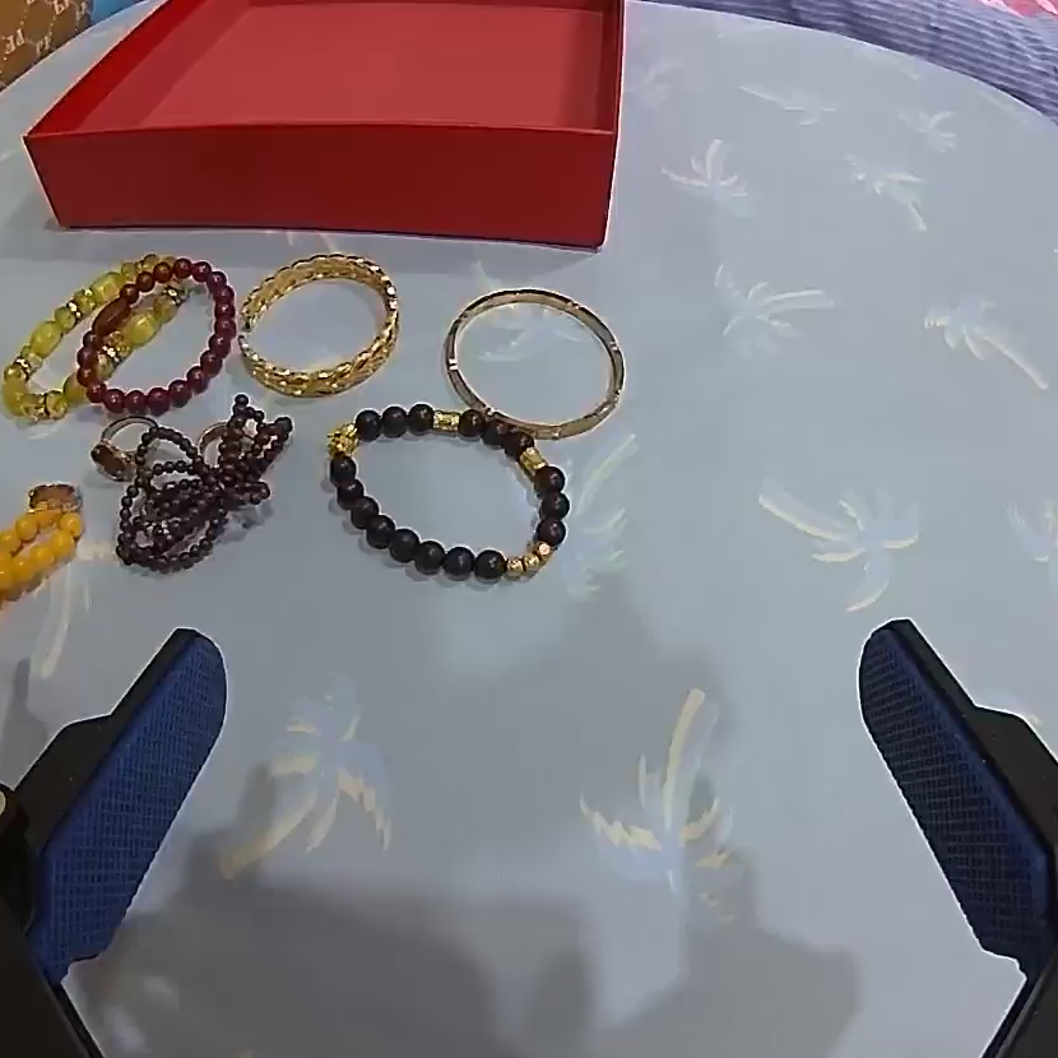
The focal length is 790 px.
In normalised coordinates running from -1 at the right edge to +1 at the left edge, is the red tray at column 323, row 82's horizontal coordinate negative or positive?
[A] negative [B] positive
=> B
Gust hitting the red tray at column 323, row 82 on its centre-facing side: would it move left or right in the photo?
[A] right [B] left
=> B
